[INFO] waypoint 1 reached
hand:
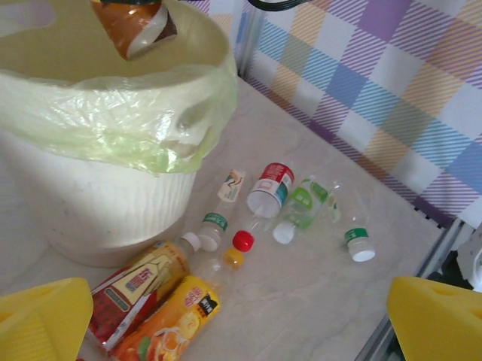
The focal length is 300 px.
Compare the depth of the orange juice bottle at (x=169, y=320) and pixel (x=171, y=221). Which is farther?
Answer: pixel (x=171, y=221)
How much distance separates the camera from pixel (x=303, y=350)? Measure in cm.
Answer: 40.4 cm
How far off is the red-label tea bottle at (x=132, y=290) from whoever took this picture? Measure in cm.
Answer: 34.4 cm
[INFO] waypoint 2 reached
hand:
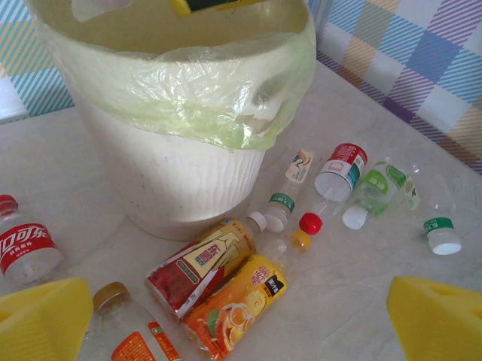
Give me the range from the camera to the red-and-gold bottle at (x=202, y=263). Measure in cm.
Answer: 35.7 cm
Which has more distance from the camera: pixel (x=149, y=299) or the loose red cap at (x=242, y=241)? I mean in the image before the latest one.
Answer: the loose red cap at (x=242, y=241)
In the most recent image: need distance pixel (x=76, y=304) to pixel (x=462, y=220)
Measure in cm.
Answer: 63.3 cm
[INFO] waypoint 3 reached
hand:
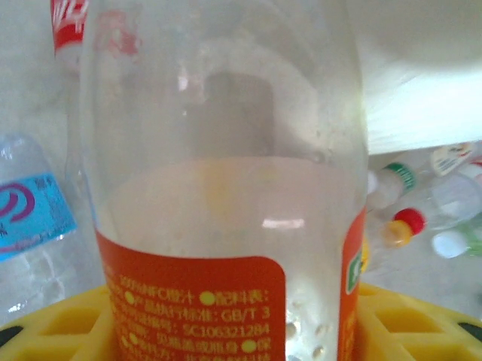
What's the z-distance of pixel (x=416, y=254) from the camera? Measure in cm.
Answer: 39.5 cm
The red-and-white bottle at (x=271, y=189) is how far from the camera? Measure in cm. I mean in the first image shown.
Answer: 51.7 cm
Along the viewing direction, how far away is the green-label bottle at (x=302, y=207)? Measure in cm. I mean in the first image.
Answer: 51.6 cm
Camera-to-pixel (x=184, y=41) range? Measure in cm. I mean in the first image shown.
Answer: 39.1 cm
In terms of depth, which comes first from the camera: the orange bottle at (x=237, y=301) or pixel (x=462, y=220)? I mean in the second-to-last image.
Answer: the orange bottle at (x=237, y=301)
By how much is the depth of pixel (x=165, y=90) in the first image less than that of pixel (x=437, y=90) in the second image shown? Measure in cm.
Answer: 45.7 cm
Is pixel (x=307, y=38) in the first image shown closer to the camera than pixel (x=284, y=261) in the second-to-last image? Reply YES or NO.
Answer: NO
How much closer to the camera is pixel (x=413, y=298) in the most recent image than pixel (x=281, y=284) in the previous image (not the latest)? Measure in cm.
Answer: 29.1 cm
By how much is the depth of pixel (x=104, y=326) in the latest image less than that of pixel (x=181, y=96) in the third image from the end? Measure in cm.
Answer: 18.1 cm
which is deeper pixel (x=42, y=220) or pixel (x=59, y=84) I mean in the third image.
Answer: pixel (x=59, y=84)
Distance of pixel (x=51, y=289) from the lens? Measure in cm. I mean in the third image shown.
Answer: 25.4 cm
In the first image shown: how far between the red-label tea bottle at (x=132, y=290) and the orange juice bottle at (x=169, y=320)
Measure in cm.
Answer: 5.6 cm
